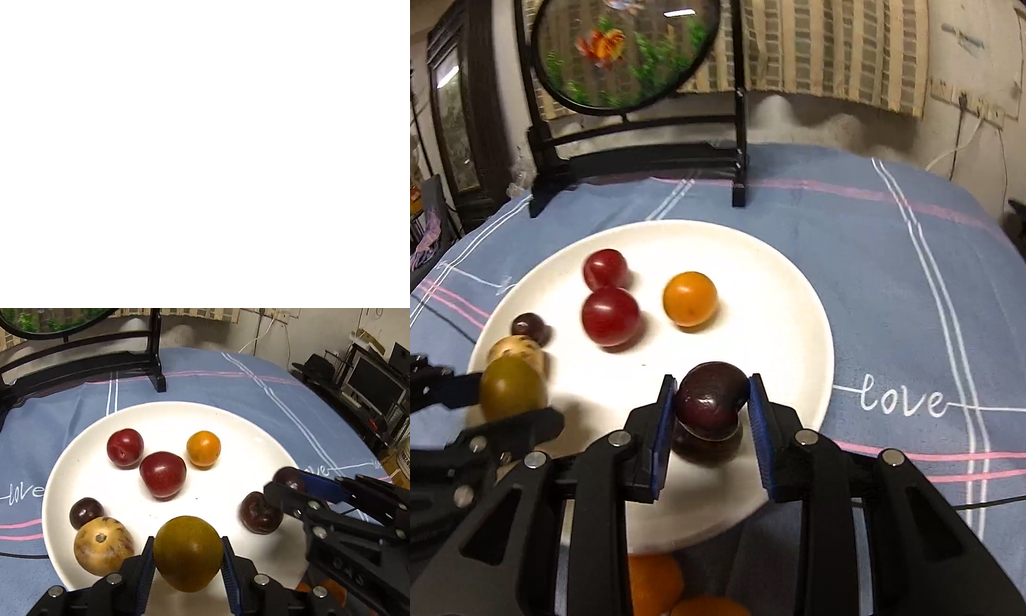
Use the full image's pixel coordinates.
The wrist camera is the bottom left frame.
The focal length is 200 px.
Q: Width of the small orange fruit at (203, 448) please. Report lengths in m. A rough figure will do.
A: 0.04 m
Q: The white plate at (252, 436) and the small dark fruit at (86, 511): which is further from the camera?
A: The white plate
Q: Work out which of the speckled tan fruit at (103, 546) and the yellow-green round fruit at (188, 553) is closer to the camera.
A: The yellow-green round fruit
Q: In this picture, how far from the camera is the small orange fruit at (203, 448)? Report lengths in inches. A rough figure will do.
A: 8 in
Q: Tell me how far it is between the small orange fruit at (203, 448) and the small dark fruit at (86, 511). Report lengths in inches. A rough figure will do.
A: 5 in
